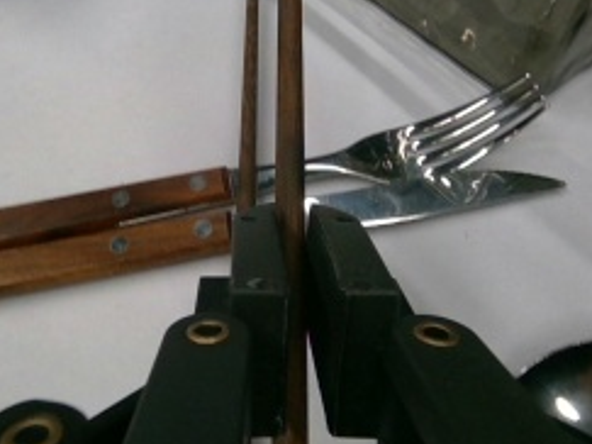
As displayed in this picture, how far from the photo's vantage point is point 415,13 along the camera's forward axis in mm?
210

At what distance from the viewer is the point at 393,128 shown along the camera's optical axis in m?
0.192

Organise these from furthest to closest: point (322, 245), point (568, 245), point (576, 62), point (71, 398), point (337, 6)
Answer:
point (337, 6), point (576, 62), point (568, 245), point (71, 398), point (322, 245)

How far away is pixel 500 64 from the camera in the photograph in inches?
7.53

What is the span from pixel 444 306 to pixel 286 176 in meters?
0.081

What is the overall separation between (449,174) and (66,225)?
0.417 feet

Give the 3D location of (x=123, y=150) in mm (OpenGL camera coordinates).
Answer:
(-66, 27, -195)

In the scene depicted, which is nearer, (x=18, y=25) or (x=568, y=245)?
(x=568, y=245)

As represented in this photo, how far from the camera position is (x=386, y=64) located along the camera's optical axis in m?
0.211

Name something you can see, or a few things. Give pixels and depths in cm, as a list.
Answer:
- wooden-handled fork (125,206): 17.0 cm

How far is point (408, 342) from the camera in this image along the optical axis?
0.070m

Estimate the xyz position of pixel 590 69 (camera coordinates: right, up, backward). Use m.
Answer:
(0.108, 0.057, -0.207)

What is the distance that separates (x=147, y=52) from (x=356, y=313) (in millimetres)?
185

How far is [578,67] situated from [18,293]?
21.0 cm

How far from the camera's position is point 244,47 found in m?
0.211

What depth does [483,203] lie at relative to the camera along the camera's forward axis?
0.577 feet

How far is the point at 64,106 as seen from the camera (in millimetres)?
207

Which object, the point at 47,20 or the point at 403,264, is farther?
the point at 47,20
